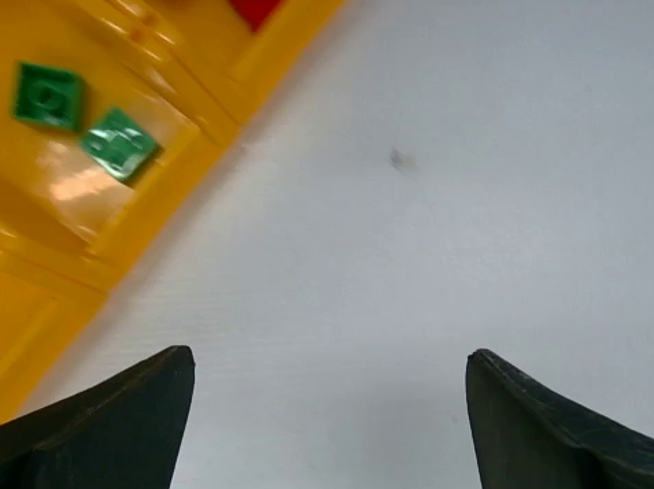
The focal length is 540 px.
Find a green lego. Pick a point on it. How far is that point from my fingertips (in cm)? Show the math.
Where the fingertips would meet: at (325, 358), depth ~ 14.9 cm
Green lego: at (118, 144), depth ~ 30.1 cm
Ahead = object depth - fingertip depth = 30.1 - 14.9 = 15.2 cm
Right of the fingertips ~ -12.3 cm
Down from the fingertips ~ -10.4 cm
Total distance = sqrt(ahead**2 + right**2 + down**2) = sqrt(15.2**2 + (-12.3)**2 + (-10.4)**2) = 22.1 cm
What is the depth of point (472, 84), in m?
0.350
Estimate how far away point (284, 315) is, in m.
0.344
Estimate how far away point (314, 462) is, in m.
0.354
